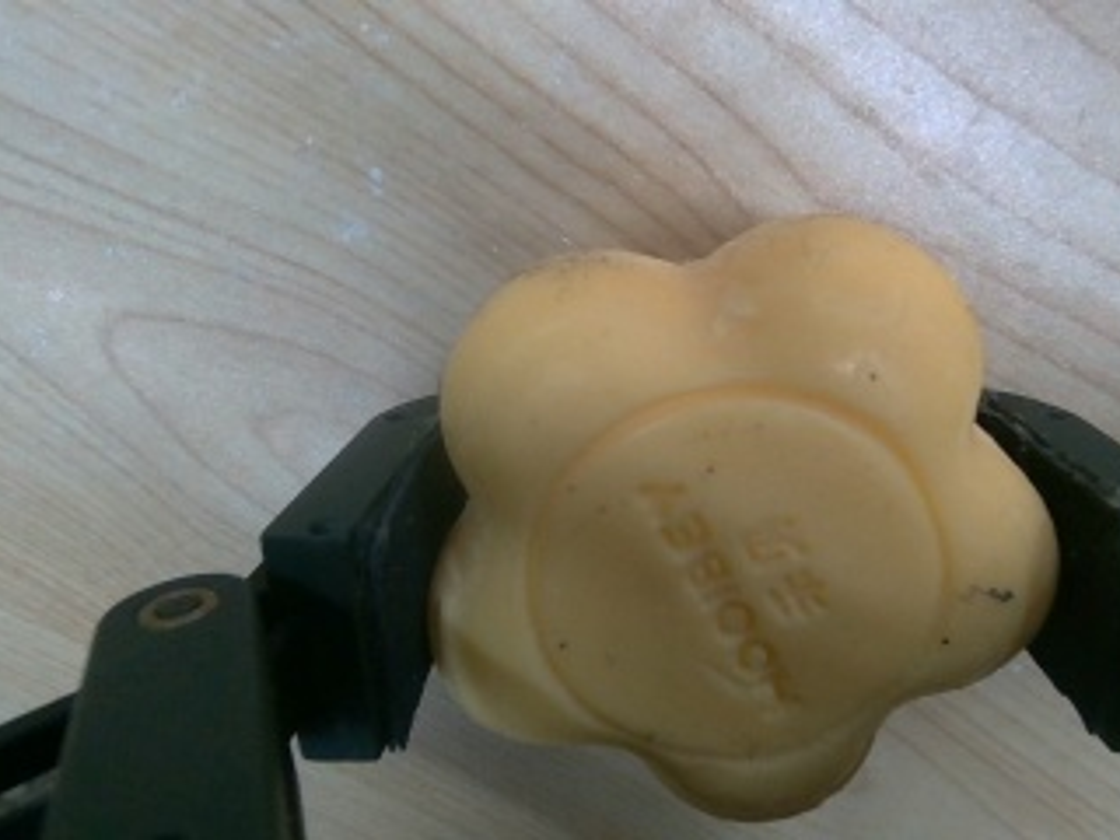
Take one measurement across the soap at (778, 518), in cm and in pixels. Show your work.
Actual size ~ 5.8 cm
Edges: (435, 576), (1022, 478)
Apparent size = sqrt((1022 - 435)**2 + (576 - 478)**2) = 595 px
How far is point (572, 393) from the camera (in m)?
0.063
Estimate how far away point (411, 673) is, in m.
0.073
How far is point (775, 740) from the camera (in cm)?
6.8
